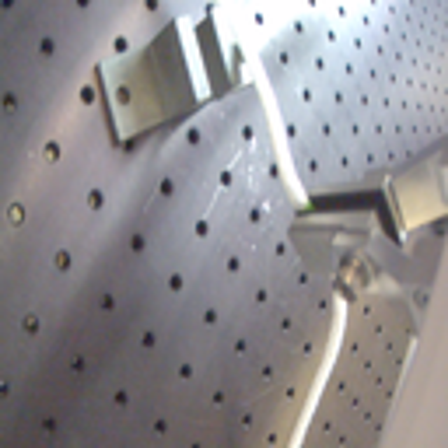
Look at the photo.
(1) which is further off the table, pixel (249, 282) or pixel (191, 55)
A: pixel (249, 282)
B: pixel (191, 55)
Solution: B
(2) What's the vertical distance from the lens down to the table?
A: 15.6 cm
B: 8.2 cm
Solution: A
